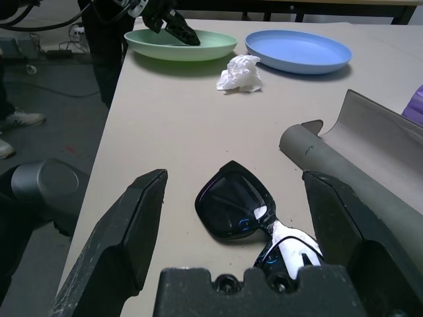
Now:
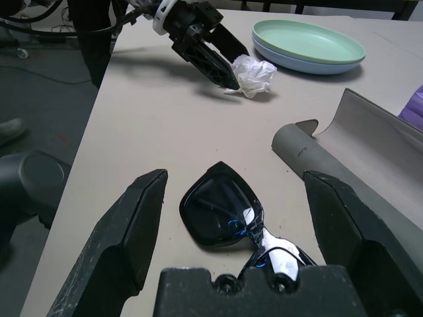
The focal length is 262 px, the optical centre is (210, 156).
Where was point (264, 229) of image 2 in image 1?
[277, 220]
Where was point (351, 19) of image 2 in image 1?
[351, 25]
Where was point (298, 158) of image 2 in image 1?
[305, 157]
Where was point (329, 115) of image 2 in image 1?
[333, 116]
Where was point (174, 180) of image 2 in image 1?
[188, 180]
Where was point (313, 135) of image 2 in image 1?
[319, 134]
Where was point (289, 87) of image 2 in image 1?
[294, 91]
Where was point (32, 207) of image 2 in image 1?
[48, 213]
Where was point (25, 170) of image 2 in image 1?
[42, 177]
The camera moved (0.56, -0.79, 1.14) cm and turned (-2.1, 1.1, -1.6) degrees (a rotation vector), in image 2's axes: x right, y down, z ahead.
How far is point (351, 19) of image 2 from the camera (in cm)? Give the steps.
In image 1: (351, 25)
Lens distortion: small
Without the rotation = (351, 25) rotated by (2.1, -1.1, 1.6) degrees = (351, 18)
Disparity in y = 18 - 19 = -1 px, too small to triangulate
Depth ≈ 69.0 cm
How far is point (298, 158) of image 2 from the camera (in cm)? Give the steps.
In image 1: (305, 157)
Lens distortion: small
Without the rotation = (305, 157) rotated by (2.1, -1.1, 1.6) degrees = (299, 150)
Disparity in y = 150 - 158 = -8 px, too small to triangulate
Depth ≈ 22.4 cm
